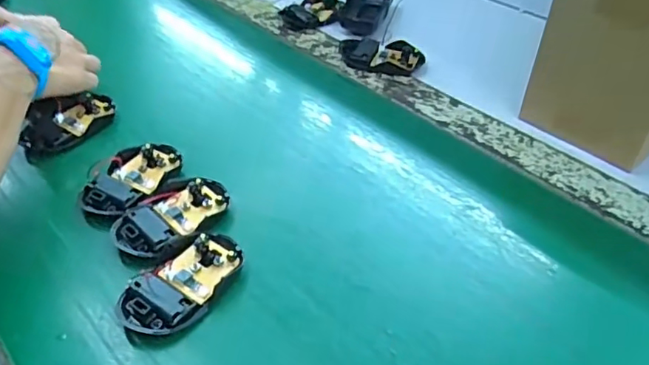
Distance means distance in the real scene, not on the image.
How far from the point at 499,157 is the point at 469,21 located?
281mm

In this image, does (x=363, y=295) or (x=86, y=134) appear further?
(x=86, y=134)

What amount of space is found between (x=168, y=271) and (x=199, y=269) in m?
0.021

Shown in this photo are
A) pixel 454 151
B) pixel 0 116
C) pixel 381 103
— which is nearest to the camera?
pixel 0 116

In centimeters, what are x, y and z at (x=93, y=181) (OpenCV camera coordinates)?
(-19.8, -0.1, 47.1)

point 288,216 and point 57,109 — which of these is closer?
point 288,216

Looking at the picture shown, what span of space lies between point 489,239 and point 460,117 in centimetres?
16.3

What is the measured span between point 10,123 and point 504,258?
39.0 cm

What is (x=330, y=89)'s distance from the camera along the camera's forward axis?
595 mm

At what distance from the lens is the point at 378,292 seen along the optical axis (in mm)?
388

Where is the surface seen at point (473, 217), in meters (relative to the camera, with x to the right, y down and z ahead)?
(0.121, 0.029, 0.449)

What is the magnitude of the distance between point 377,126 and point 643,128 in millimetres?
228

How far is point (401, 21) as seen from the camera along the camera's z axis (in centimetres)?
70.9

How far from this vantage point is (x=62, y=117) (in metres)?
0.547

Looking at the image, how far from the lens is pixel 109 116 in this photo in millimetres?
558

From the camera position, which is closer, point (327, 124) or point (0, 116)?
point (0, 116)

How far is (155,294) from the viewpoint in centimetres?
37.9

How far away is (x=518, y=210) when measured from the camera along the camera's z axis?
0.452m

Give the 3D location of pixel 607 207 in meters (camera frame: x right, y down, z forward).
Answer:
(0.232, 0.021, 0.451)

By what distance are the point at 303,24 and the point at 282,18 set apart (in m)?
0.033

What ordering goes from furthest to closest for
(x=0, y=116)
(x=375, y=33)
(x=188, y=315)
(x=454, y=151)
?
(x=375, y=33) > (x=454, y=151) > (x=0, y=116) > (x=188, y=315)

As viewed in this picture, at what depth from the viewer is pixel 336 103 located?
575 mm

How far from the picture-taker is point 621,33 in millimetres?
433
